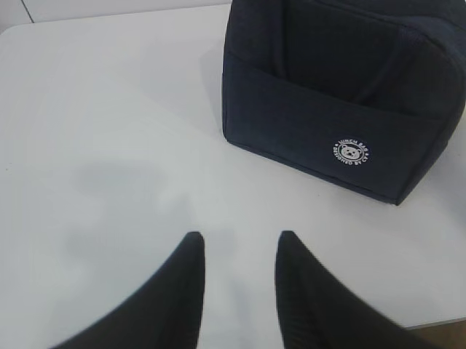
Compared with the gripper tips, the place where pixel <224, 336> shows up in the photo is lower.
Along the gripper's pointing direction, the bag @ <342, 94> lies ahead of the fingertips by 19.6 centimeters.
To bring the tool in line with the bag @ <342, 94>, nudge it right.
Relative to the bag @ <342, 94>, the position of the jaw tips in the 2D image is lower.
